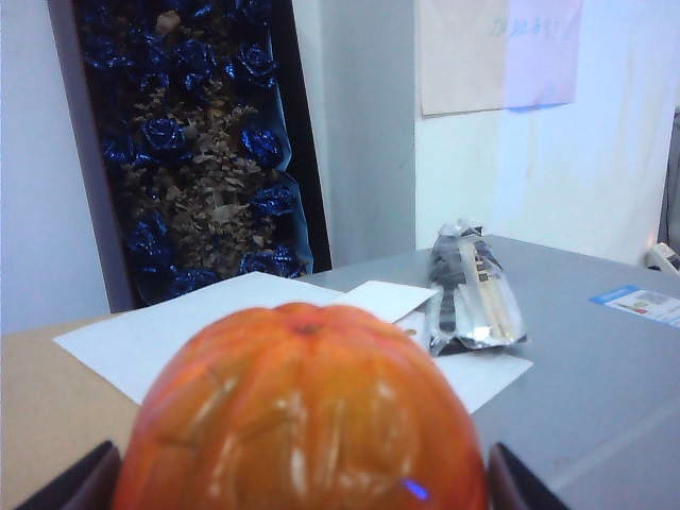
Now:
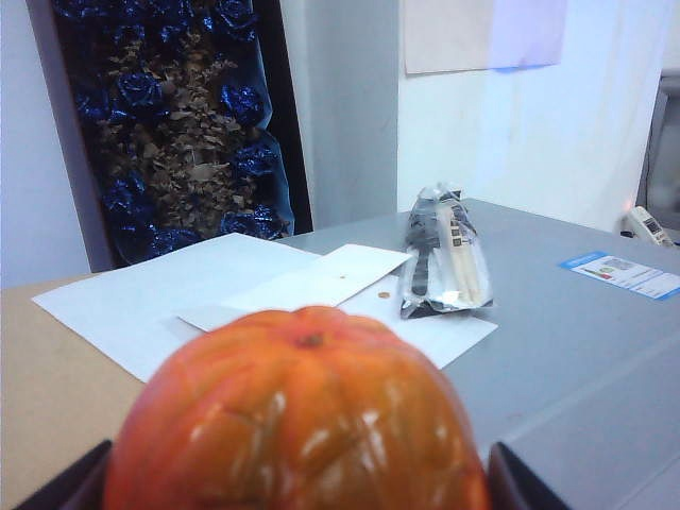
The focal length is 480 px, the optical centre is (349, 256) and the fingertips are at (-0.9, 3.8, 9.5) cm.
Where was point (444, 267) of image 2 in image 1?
[472, 302]
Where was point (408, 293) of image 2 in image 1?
[436, 330]
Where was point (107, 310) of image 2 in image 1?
[128, 350]
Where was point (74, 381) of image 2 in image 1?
[94, 424]
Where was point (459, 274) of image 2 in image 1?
[488, 309]
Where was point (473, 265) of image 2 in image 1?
[501, 299]
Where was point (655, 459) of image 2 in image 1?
out of view
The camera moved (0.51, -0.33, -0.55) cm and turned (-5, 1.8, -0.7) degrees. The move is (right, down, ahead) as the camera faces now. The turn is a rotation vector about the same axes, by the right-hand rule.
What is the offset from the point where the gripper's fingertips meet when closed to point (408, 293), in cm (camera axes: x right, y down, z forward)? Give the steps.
Same point in image 1: (436, 330)
Lens distortion: small
Without the rotation = (436, 330) rotated by (5, -1.8, 0.7) degrees = (419, 288)
Shift in x = 419 - 408 = 11 px
Pixels from centre = 419 - 349 = 70 px
Depth = (focal length × move right - pixels from centre × move ahead) / shift = (480 × 0.51 - 70 × (-0.55)) / 11 = (244.8 - (-38.5)) / 11 = 283.3 / 11 = 25.8 cm
Right of the camera = (x - centre x) × depth / focal length = (408 - 349) × 25.8 / 480 = 3.2 cm
Down from the camera = (y - centre y) × depth / focal length = (293 - 256) × 25.8 / 480 = 2.0 cm
Offset = (right, down, depth) - fingertips = (3.2, 2.0, 25.8) - (-0.9, 3.8, 9.5) = (4.1, -1.8, 16.3) cm
Would closing now pinch that exact spot? no
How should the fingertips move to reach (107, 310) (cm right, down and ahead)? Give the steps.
Same point in image 1: (128, 350)
Lens distortion: small
Without the rotation = (128, 350) rotated by (5, -1.8, 0.7) degrees = (112, 305)
Shift in x = 112 - 107 = 5 px, too small to triangulate
Depth ≈ 25.6 cm
Right of the camera = (x - centre x) × depth / focal length = (107 - 349) × 25.6 / 480 = -12.9 cm
Down from the camera = (y - centre y) × depth / focal length = (310 - 256) × 25.6 / 480 = 2.9 cm
Offset = (right, down, depth) - fingertips = (-12.9, 2.9, 25.6) - (-0.9, 3.8, 9.5) = (-12.0, -0.9, 16.1) cm
Would closing now pinch that exact spot? no
